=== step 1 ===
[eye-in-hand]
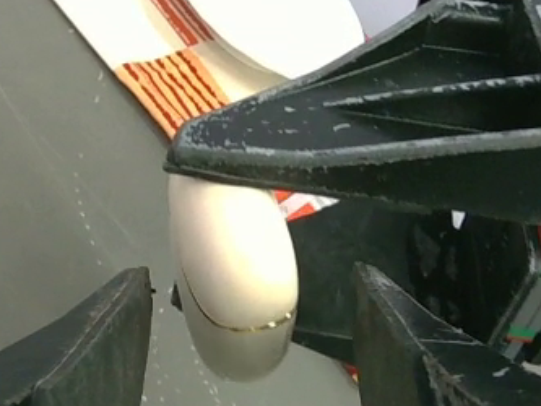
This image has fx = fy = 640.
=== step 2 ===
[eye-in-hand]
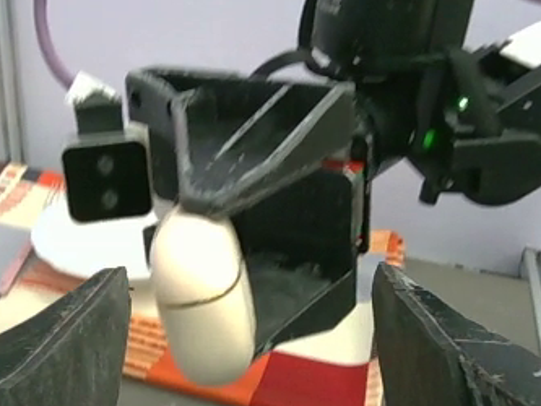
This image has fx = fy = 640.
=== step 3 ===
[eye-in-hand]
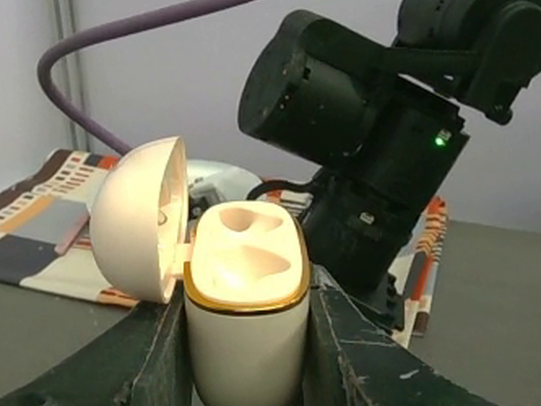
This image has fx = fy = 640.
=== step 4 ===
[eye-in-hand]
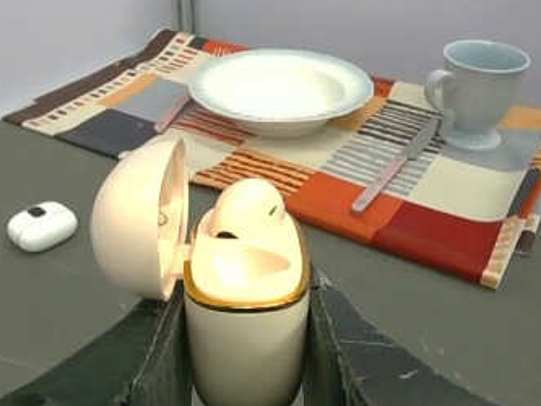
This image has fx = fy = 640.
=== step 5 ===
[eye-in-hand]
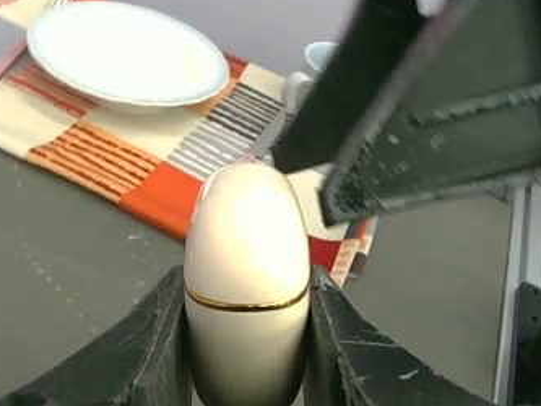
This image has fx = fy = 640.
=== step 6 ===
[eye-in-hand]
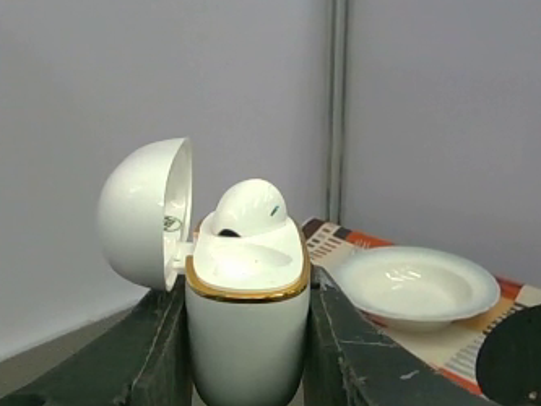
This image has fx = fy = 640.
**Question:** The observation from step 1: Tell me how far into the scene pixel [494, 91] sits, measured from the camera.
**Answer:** 5.3 inches

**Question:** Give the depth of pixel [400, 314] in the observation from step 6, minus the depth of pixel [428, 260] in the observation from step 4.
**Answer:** 8.8 inches

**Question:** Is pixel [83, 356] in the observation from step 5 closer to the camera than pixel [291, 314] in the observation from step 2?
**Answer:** yes

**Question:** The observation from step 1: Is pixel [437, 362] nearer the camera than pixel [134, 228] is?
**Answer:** yes

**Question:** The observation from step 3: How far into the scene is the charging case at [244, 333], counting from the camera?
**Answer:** 4.1 inches

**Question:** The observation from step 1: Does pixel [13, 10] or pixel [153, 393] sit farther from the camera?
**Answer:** pixel [13, 10]

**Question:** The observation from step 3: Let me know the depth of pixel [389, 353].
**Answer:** 3.7 inches

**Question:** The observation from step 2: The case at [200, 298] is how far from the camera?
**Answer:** 6.0 inches

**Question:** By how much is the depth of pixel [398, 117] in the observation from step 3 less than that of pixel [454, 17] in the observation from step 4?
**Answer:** 17.8 inches

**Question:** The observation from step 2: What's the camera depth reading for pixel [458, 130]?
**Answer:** 12.2 inches

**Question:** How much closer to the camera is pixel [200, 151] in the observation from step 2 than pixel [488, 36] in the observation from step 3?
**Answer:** 3.9 inches

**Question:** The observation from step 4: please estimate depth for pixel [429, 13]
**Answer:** 31.1 inches

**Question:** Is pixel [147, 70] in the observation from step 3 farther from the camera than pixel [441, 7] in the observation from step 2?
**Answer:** yes

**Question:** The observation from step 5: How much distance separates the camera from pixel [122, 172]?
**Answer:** 22.0 inches

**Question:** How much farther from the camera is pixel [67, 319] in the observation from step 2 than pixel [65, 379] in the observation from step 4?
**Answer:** 1.0 inches

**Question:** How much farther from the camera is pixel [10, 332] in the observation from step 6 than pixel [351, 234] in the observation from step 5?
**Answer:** 6.3 inches

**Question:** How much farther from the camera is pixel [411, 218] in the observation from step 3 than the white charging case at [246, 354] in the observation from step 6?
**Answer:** 9.5 inches

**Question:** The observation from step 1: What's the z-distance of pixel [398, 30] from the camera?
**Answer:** 6.2 inches

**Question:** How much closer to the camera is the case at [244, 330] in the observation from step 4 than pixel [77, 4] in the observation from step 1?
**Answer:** 14.5 inches

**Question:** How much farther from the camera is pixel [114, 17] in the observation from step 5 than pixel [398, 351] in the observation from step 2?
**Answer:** 23.3 inches

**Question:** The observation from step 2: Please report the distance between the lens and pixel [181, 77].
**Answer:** 10.0 inches

